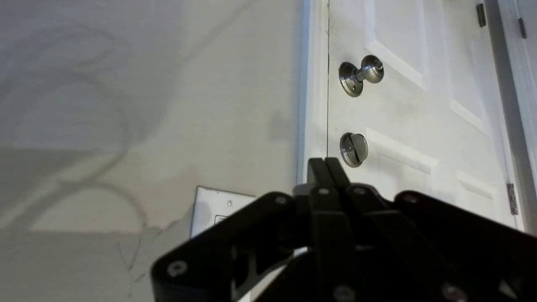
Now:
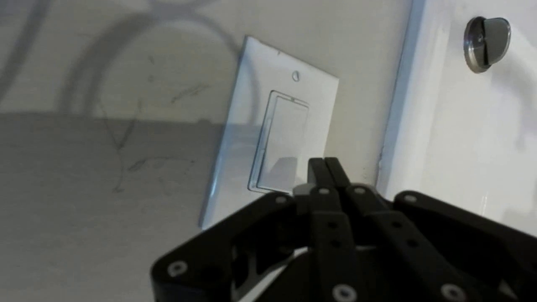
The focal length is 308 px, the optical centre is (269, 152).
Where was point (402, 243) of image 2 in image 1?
on the gripper
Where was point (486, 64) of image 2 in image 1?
[358, 162]
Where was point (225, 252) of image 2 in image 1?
on the gripper
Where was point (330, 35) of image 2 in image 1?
[248, 172]
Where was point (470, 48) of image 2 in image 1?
[344, 153]
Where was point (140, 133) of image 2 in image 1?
[140, 258]
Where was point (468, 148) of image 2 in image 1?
hidden
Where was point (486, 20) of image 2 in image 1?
[351, 135]
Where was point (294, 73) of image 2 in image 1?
[228, 201]
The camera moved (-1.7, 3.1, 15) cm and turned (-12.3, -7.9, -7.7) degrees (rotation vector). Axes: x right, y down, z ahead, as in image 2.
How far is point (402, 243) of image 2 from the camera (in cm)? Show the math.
Same point in image 1: it moves with the camera, so can't triangulate
Estimated depth ≈ 8.9 cm
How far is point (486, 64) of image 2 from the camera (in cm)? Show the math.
Same point in image 1: (358, 162)
Lens distortion: small
With the camera's turn undone = (358, 162) rotated by (12.3, 7.9, 7.7) degrees = (410, 110)
Parallax in x = 410 − 486 = -76 px
Pixels from centre = 410 − 269 = 141 px
Depth = (focal length × move right − pixels from centre × move ahead) ÷ parallax = (308 × (-1.7) − 141 × 15) ÷ (-76) = (-523.6 − 2115) ÷ (-76) = -2638.6 ÷ (-76) = 34.7 cm
